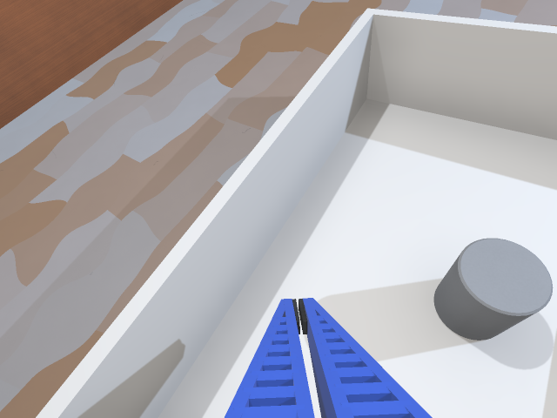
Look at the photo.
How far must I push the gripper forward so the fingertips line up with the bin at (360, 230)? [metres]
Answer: approximately 0.083 m
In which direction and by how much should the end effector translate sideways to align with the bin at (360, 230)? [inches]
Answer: 2.0 in right
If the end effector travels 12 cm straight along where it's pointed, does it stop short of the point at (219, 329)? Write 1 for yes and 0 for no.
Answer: 0
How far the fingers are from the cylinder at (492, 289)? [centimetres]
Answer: approximately 8.3 cm
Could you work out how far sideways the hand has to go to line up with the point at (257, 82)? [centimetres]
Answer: 2.3 cm left
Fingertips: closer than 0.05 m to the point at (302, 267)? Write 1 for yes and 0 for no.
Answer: 0
